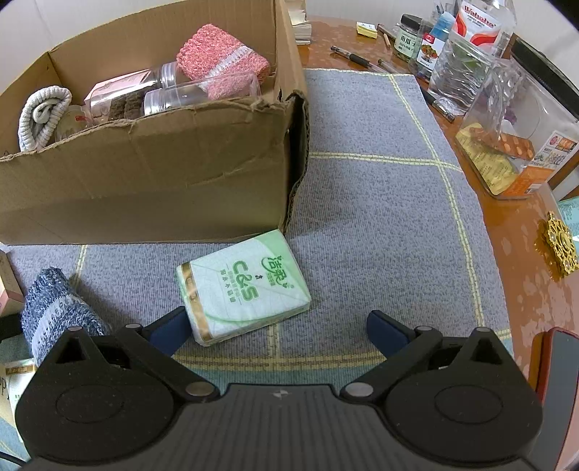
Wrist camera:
the pink knitted roll at column 221, row 60 depth estimate (cm) = 20.3
the grey-blue checked cloth at column 379, row 202 observed depth (cm) = 18.7
camera depth of pixel column 126, row 131 (cm) = 7.6
camera range to pixel column 349, row 367 (cm) = 13.8
Distance (pixel column 349, row 367, the grey-blue checked cloth at column 379, row 202) (cm) = 11.7
viewer distance to pixel column 340, row 67 (cm) = 28.9
